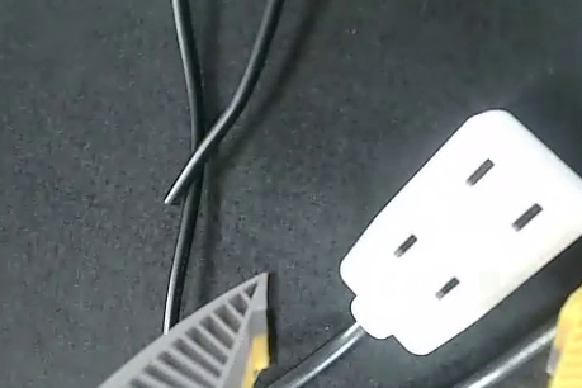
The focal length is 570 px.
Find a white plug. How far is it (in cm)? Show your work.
Position in the image: (496, 204)
Opposite edges: (373, 335), (549, 151)
Apparent span = sqrt((549 - 373)^2 + (335 - 151)^2) = 255 px
Physical span: about 5.0 cm
Depth = focal length * physical span / apparent span = 570 * 5.0 / 255 = 11.2 cm
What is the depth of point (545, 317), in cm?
12.2
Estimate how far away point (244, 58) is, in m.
0.143
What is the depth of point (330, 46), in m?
0.134
